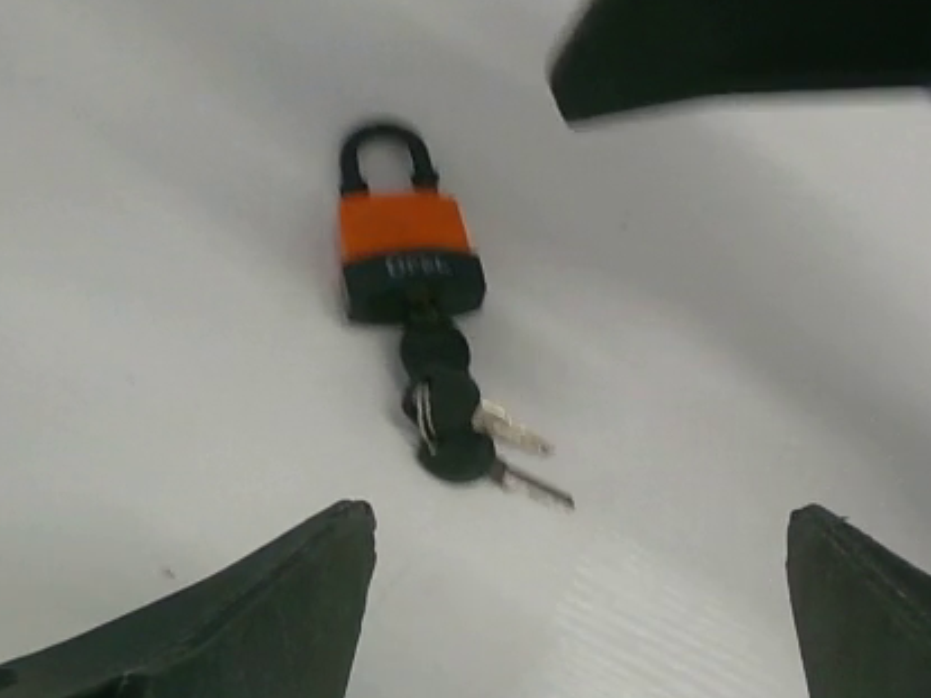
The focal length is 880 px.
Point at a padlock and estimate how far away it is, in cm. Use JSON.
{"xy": [409, 259], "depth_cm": 28.5}
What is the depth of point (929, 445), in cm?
34.7
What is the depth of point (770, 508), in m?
0.315
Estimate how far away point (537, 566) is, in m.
0.282
